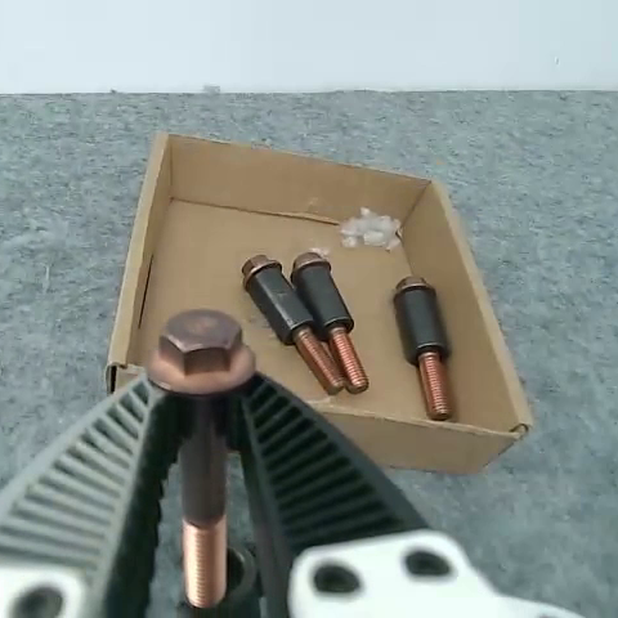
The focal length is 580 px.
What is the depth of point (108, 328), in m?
0.256
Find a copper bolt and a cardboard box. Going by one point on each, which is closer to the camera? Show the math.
Copper bolt: pixel (309, 346), depth ≈ 25.4 cm
Cardboard box: pixel (220, 202), depth ≈ 32.4 cm
Depths: 25.4 < 32.4
Closer to the camera: copper bolt
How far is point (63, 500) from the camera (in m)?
0.086
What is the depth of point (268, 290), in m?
0.265
